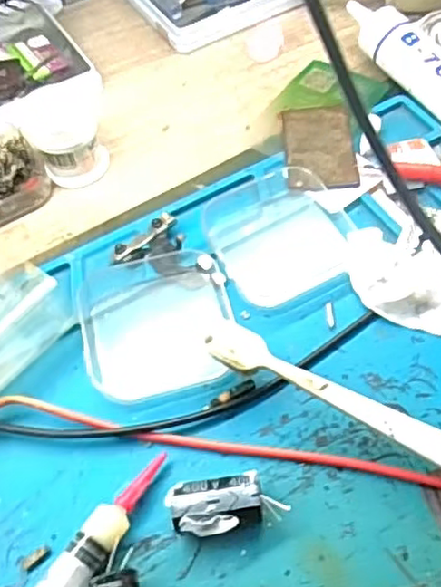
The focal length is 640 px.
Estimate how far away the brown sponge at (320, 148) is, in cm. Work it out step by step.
Edges: (317, 107), (327, 189)
Physical size ≈ 4.4 cm
Size in the image = √((327 − 317)² + (189 − 107)²) = 83 px
Depth = focal length × physical size ÷ size in the image = 640 × 4.4 ÷ 83 = 33.9 cm
